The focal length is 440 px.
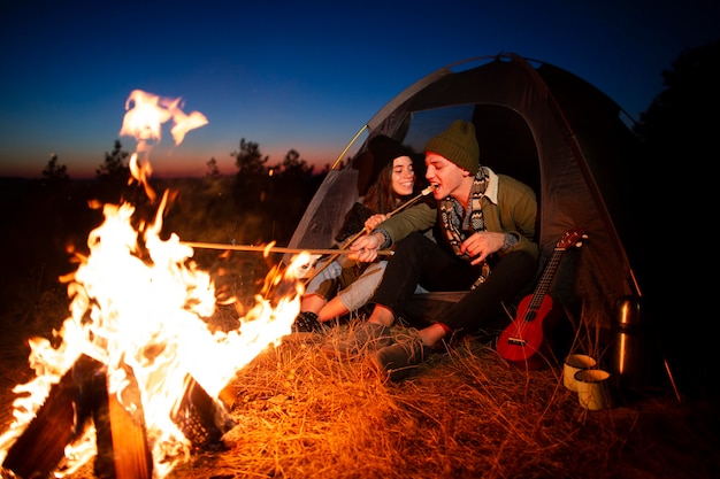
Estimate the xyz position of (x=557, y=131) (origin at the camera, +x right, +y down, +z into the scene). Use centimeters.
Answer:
(134, -74, 300)

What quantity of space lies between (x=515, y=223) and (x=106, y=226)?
2621mm

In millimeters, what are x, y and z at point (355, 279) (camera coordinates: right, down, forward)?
(-35, 345, 3771)

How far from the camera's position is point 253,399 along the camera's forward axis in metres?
2.49

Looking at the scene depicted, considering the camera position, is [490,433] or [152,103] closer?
[490,433]

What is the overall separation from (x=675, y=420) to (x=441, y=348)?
1278 mm

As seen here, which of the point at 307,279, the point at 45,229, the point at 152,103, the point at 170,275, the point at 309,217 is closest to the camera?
the point at 170,275

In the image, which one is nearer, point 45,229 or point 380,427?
point 380,427

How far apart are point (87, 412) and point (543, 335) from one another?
234 centimetres

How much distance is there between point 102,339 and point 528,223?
2623 millimetres

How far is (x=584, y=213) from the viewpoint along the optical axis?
9.14 ft

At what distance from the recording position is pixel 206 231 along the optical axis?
830cm

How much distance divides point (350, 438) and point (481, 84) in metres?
2.91

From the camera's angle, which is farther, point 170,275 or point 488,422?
point 170,275

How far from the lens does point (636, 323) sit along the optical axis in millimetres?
2213

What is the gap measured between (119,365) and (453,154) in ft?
7.64

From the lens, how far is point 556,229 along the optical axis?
294cm

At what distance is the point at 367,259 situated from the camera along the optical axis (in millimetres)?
3262

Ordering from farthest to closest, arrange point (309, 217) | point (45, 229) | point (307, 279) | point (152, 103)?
point (45, 229) > point (309, 217) > point (307, 279) > point (152, 103)

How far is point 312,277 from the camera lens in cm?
371

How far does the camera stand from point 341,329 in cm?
354

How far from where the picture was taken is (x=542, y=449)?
1.85m

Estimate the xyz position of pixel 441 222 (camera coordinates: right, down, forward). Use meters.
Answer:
(0.62, -0.13, 3.37)
